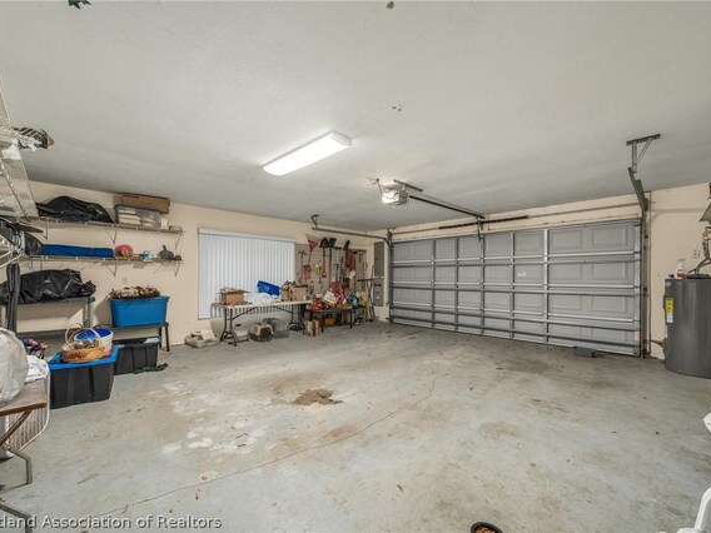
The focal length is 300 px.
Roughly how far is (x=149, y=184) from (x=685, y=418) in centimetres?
661

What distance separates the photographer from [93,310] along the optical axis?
451 centimetres

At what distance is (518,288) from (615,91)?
178 inches

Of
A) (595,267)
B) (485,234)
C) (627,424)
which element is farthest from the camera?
(485,234)

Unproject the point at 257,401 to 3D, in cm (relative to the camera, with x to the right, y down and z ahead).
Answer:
(-98, 134, 299)

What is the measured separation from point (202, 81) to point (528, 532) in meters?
3.16

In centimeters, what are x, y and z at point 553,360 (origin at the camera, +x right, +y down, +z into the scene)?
(300, 143, 453)

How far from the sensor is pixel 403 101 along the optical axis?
2.16 m

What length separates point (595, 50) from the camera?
164cm

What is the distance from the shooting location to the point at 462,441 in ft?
7.49

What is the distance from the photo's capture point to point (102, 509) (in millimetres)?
1595

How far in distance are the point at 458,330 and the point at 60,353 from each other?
6.61 m

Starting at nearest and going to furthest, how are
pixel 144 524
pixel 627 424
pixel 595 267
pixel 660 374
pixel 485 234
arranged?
1. pixel 144 524
2. pixel 627 424
3. pixel 660 374
4. pixel 595 267
5. pixel 485 234

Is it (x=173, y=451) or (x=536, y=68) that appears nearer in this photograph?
(x=536, y=68)

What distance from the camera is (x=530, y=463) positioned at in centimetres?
201

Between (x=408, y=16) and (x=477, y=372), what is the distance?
3.87 meters

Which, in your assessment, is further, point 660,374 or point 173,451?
point 660,374

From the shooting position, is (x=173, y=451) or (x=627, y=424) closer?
(x=173, y=451)

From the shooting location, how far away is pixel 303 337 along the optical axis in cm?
615

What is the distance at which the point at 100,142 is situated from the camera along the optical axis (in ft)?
9.40

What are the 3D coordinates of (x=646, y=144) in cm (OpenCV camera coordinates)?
(269, -113, 277)

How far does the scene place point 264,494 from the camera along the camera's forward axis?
172cm

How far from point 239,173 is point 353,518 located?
11.9 ft
